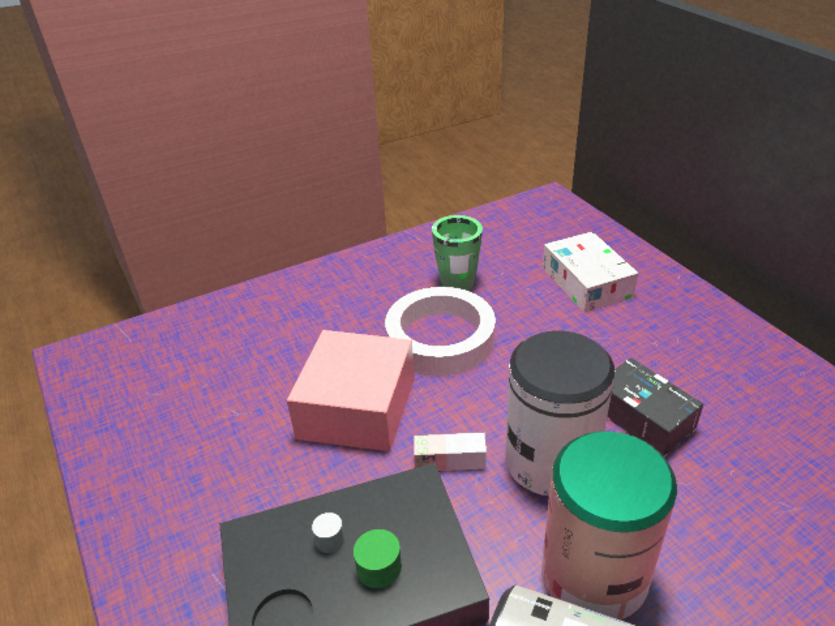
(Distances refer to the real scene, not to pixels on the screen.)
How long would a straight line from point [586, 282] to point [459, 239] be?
14.0 centimeters.

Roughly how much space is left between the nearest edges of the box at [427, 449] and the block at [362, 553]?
1.4 centimeters.

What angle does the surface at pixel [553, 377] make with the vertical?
90°.

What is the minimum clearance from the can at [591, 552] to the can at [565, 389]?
2.7 centimeters.

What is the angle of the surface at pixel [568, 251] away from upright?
90°.

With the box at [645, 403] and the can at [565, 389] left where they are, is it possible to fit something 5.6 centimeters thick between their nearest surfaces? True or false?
False.

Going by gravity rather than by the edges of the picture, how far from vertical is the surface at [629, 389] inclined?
90°.

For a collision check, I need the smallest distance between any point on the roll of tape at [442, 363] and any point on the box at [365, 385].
0.7 centimeters.

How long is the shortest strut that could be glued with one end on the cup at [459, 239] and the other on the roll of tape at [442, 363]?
1.7 centimeters.

